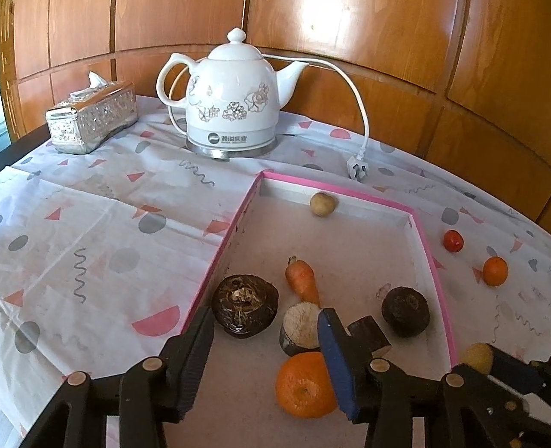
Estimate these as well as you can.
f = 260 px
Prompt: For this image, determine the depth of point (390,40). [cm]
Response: I'd say 35.1 centimeters.

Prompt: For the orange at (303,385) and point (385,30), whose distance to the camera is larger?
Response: It would be point (385,30).

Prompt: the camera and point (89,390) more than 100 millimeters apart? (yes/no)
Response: No

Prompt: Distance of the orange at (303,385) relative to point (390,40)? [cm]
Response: Just about 50.7 centimeters.

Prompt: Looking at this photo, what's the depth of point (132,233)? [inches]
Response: 9.3 inches, roughly.

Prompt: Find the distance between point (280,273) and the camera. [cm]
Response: 22.0 centimeters from the camera.

